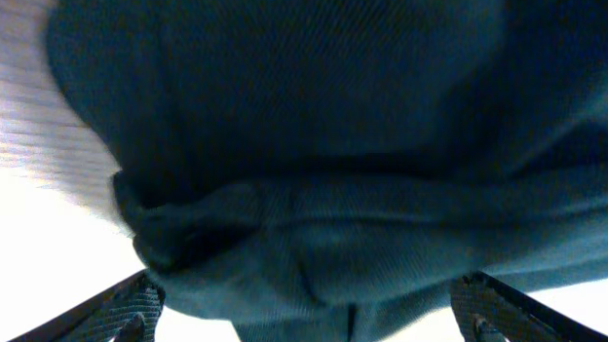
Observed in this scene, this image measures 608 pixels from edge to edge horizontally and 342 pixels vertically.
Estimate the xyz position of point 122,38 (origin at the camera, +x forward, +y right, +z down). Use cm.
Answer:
(7.0, -4.0, -2.9)

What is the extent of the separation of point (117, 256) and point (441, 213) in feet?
0.342

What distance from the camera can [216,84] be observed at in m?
0.076

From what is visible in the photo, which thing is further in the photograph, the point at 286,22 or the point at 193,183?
the point at 193,183

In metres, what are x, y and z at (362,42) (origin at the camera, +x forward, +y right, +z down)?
(0.072, 0.013, -0.029)

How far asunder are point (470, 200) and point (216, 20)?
0.266 ft

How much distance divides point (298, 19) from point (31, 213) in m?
0.093

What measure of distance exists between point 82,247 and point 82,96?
5.3cm

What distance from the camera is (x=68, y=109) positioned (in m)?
0.078

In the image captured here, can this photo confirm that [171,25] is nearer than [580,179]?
Yes

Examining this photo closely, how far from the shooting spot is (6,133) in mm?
79

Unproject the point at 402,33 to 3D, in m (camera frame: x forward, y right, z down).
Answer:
(0.071, 0.022, -0.031)

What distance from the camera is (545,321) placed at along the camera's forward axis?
0.060 metres

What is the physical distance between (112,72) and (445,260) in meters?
0.101

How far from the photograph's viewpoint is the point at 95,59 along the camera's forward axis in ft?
0.236

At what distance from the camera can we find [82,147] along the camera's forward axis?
84mm

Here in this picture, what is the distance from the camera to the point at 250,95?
0.078 meters

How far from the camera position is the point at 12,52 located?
0.070 metres

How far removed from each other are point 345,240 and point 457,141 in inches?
1.67

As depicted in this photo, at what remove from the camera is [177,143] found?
0.276ft
